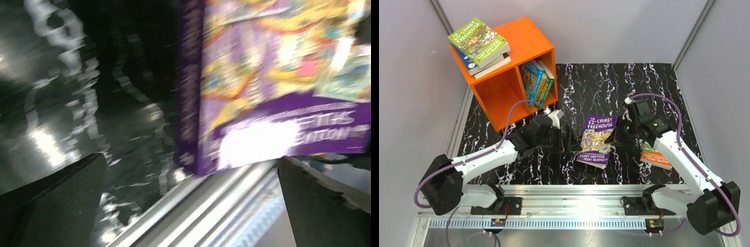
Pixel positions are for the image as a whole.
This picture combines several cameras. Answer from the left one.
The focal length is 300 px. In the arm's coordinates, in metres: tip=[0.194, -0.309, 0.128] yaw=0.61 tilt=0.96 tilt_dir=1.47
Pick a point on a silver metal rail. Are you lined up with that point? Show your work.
Silver metal rail: at (218, 246)
Spot straight below the gripper: (89, 125)
Offset right in the picture ≈ 0.152 m
Offset up in the picture ≈ -0.171 m
Picture right, in the arm's axes = (cos(yaw), sin(yaw)) = (cos(0.61), sin(0.61)) = (0.820, 0.573)
Picture up, in the arm's axes = (-sin(yaw), cos(yaw)) = (-0.573, 0.820)
Move = offset right × picture right + offset up × picture up = 0.152 × (0.820, 0.573) + (-0.171) × (-0.573, 0.820) = (0.223, -0.053) m
Target = tip + move = (0.194, -0.309) + (0.223, -0.053) = (0.417, -0.362) m
Distance to move = √(0.223² + (-0.053)²) = 0.229 m
Lined up (within 0.02 m)? 0.229 ≥ 0.02, so no
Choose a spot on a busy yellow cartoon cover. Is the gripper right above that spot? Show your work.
Busy yellow cartoon cover: at (280, 51)
Spot straight below the gripper: (89, 125)
Offset right in the picture ≈ 0.058 m
Offset up in the picture ≈ 0.056 m
Picture right, in the arm's axes = (cos(yaw), sin(yaw)) = (cos(0.61), sin(0.61)) = (0.820, 0.573)
Picture up, in the arm's axes = (-sin(yaw), cos(yaw)) = (-0.573, 0.820)
Move = offset right × picture right + offset up × picture up = 0.058 × (0.820, 0.573) + 0.056 × (-0.573, 0.820) = (0.015, 0.079) m
Target = tip + move = (0.194, -0.309) + (0.015, 0.079) = (0.209, -0.230) m
Distance to move = √(0.015² + 0.079²) = 0.080 m
Lined up (within 0.02 m)? 0.080 ≥ 0.02, so no
